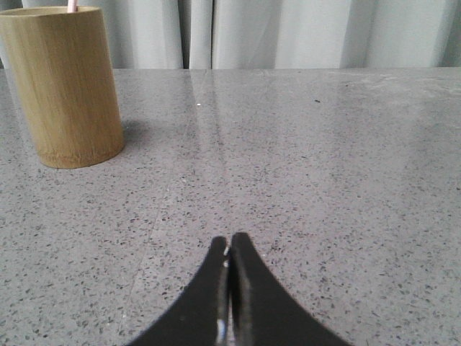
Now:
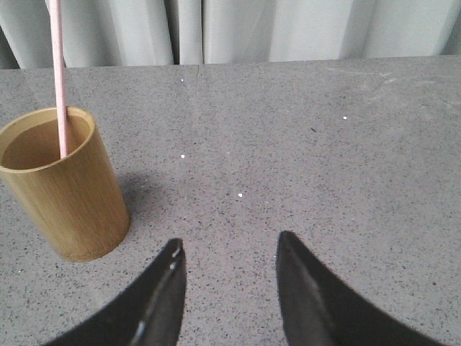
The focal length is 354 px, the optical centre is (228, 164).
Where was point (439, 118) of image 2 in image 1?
[443, 97]
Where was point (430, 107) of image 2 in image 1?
[432, 91]
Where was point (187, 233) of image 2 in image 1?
[184, 154]
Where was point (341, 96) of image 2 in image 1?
[344, 84]
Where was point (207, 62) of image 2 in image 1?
[214, 67]
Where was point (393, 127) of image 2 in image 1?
[397, 101]
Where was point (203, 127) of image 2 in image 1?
[207, 99]
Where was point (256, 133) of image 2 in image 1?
[260, 102]
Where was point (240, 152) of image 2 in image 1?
[243, 111]
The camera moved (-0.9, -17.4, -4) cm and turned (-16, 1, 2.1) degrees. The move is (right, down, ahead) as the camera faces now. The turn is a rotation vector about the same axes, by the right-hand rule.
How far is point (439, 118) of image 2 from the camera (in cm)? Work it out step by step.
Same point in image 1: (443, 97)
Lens distortion: small
Without the rotation = (443, 97) rotated by (16, -1, -2.1) degrees = (451, -22)
Disparity in y = -22 - 118 = -140 px
Pixels from centre = -22 - 164 = -186 px
Depth = (focal length · move down - pixels from centre · move ahead) / disparity = (354 · (-17.4) - (-186) · (-4)) / (-140) = (-6159.6 - 744) / (-140) = -6903.6 / (-140) = 49.3 cm
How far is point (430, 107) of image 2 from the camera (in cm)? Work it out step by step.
Same point in image 1: (432, 91)
Lens distortion: small
Without the rotation = (432, 91) rotated by (16, -1, -2.1) degrees = (440, -29)
Disparity in y = -29 - 107 = -136 px
Pixels from centre = -29 - 164 = -193 px
Depth = (focal length · move down - pixels from centre · move ahead) / disparity = (354 · (-17.4) - (-193) · (-4)) / (-136) = (-6159.6 - 772) / (-136) = -6931.6 / (-136) = 51.0 cm
